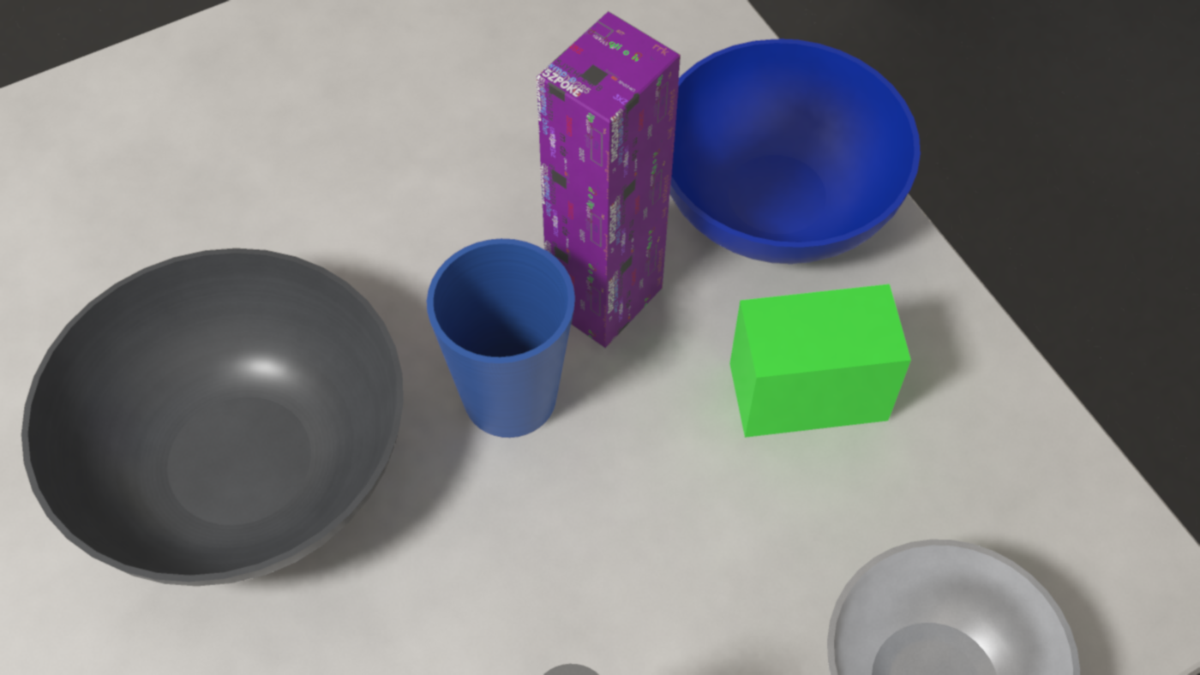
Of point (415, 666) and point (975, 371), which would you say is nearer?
point (415, 666)

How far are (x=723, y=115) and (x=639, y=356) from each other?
0.511 feet

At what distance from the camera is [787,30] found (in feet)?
6.570

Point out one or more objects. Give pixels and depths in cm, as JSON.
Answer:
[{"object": "bowl", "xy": [790, 150], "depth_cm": 83.2}, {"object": "box", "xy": [609, 170], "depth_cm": 63.9}]

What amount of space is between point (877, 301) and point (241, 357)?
1.052ft

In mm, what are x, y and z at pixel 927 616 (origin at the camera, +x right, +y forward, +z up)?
(153, 688, -130)

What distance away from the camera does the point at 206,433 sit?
738 millimetres

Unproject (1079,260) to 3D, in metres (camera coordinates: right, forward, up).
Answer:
(0.589, 1.811, 0.094)

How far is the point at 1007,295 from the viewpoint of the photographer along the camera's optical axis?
1784mm

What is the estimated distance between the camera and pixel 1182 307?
1777 mm

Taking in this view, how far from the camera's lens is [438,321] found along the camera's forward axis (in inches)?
26.81

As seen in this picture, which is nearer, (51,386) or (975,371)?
(51,386)

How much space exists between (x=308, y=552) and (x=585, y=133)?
0.728ft

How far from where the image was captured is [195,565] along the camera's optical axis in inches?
26.94

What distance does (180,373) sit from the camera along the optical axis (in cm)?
74.6

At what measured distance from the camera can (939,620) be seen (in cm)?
68.8

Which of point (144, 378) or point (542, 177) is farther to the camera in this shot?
point (144, 378)

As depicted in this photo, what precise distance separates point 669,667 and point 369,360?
0.681 ft
